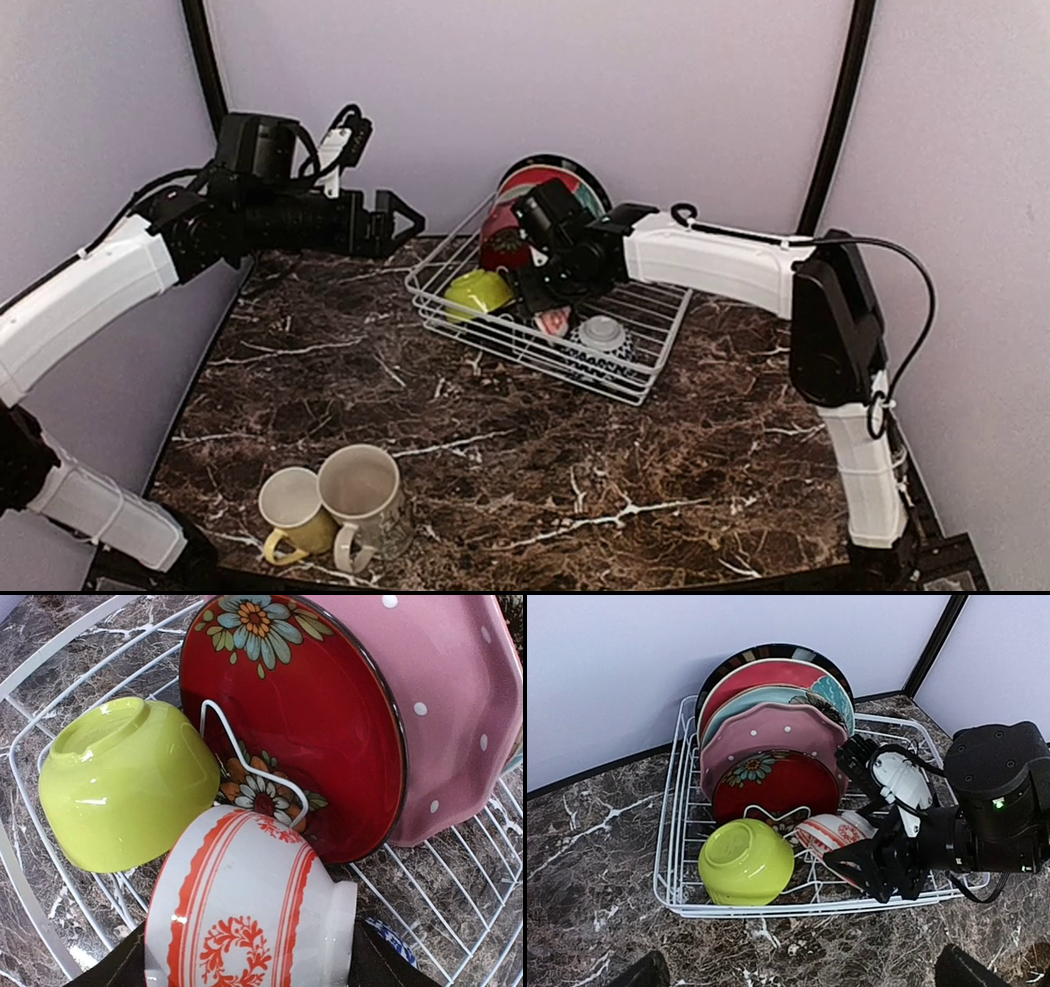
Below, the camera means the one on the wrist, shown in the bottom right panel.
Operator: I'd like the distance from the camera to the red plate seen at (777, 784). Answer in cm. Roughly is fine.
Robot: Close to 39 cm.
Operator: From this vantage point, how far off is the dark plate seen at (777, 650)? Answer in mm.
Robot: 368 mm or so.
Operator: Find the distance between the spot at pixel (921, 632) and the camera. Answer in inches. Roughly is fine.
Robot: Close to 28 in.
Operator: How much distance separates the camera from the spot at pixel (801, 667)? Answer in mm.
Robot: That's 376 mm.
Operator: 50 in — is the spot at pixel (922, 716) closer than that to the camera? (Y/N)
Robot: Y.
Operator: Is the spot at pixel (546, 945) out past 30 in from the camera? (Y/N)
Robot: N.
